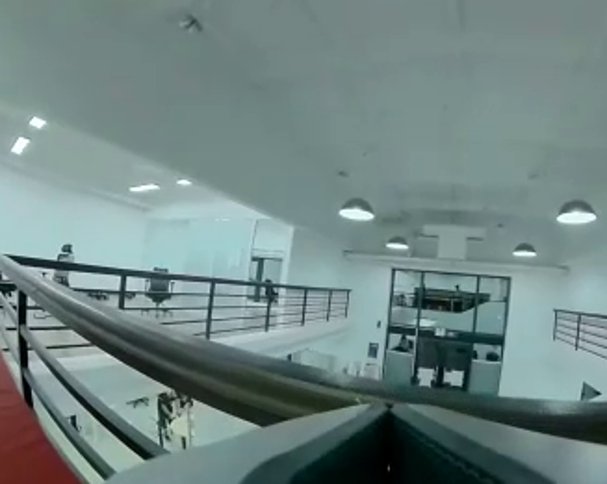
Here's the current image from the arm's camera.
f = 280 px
Given the spot at (453, 73) and the spot at (513, 43), return the one closer to the camera.
Answer: The spot at (513, 43).
What's the distance between the spot at (232, 32) and the spot at (309, 25)?
Answer: 0.82 m.
How far off is the spot at (513, 43) from the spot at (453, 73)?
Answer: 0.73 m.
Is the spot at (169, 379) further away from the camera than the spot at (479, 110)?
Answer: No.
Given 1 m, is the spot at (446, 52) nearer the camera than that?
Answer: No.
Does the spot at (232, 32) fall at a range of less than 5 m from the camera?
Answer: Yes.
Need depth of the spot at (309, 25) from the camera.
Answer: 2.53 m.
